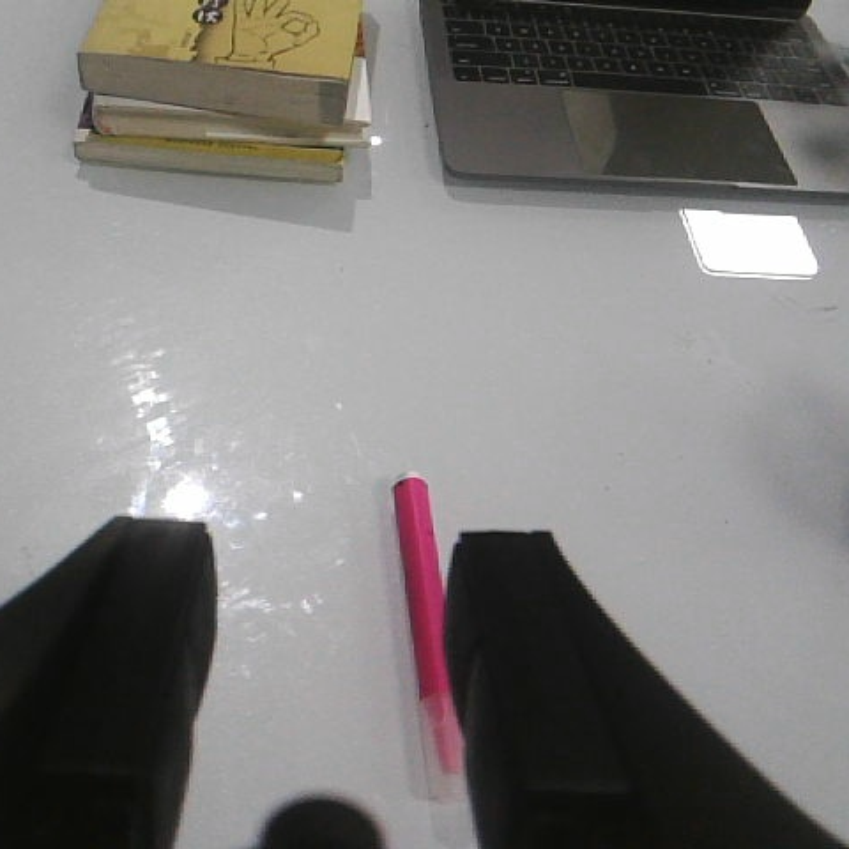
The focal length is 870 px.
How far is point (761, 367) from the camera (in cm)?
45.8
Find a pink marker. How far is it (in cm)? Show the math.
Pixel: (443, 743)
Edges: (410, 474), (449, 797)
Apparent size = sqrt((449 - 410)**2 + (797 - 474)**2) = 325 px
Actual size ~ 12.6 cm
Depth = focal length * actual size / apparent size = 870 * 12.6 / 325 = 33.7 cm
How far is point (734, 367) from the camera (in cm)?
45.6
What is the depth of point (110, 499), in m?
0.371
